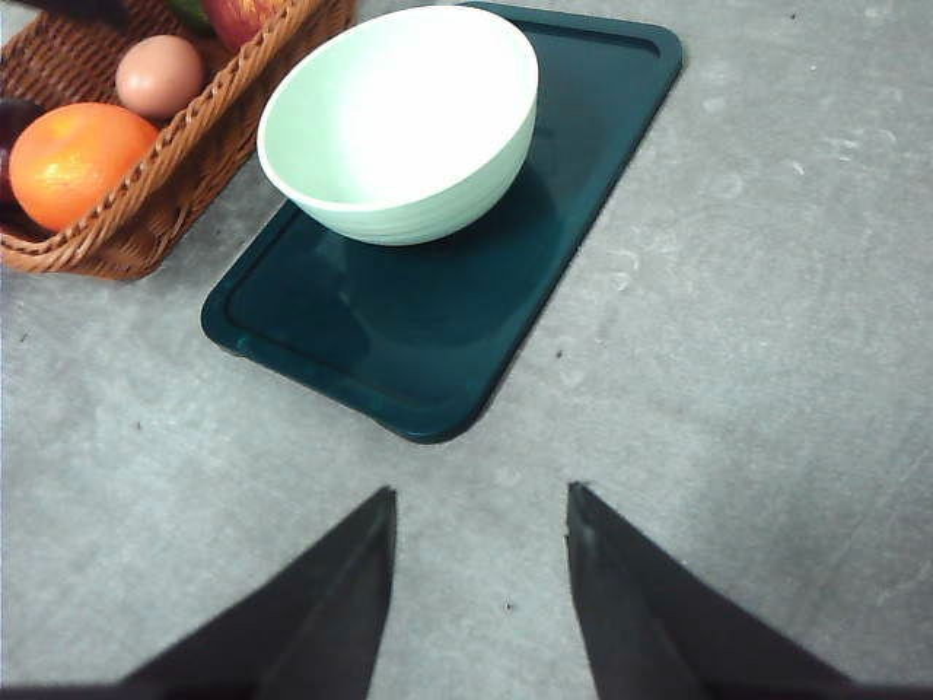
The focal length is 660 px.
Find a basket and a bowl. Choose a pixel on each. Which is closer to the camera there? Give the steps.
Basket: pixel (60, 61), depth ≈ 42.9 cm
Bowl: pixel (397, 130), depth ≈ 35.4 cm
Depths: 35.4 < 42.9
Closer: bowl
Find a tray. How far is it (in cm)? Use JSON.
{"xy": [406, 334], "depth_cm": 30.8}
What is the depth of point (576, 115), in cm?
35.4
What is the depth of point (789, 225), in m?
0.296
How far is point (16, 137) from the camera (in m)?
0.359
